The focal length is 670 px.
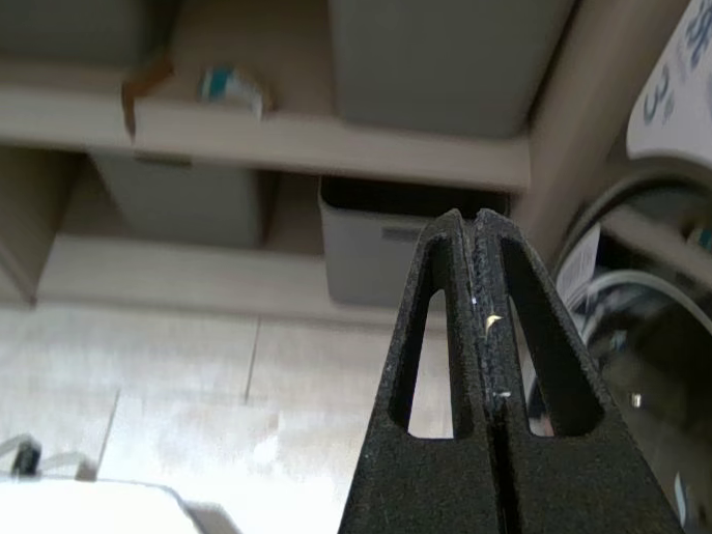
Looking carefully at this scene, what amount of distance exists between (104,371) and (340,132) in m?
0.567

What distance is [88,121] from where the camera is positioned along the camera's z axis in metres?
0.786

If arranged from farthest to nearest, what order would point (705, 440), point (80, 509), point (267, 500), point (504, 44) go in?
1. point (267, 500)
2. point (80, 509)
3. point (504, 44)
4. point (705, 440)

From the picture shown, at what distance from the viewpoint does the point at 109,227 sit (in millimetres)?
1164

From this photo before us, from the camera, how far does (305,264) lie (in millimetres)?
1146

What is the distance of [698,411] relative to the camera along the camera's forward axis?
1.221 feet

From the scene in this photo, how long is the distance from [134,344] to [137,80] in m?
0.470

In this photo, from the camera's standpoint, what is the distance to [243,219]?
1.068m

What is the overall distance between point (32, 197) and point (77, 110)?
12.82 inches

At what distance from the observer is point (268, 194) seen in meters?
1.104

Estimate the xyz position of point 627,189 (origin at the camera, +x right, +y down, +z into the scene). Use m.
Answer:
(0.197, -0.057, 0.474)

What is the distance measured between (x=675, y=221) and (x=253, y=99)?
539 mm

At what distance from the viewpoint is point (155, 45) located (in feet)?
2.654

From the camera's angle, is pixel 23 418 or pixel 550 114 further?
pixel 23 418

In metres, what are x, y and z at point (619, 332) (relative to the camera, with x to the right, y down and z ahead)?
(0.188, 0.047, 0.468)

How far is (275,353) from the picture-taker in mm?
1097

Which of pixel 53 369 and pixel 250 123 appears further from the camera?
pixel 53 369

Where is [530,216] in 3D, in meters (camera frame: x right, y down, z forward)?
(0.197, -0.058, 0.751)

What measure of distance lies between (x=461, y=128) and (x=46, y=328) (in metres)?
0.743

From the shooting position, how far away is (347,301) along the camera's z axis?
1104mm

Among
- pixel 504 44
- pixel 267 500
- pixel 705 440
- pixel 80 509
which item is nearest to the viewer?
pixel 705 440

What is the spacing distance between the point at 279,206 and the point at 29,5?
1.718 ft
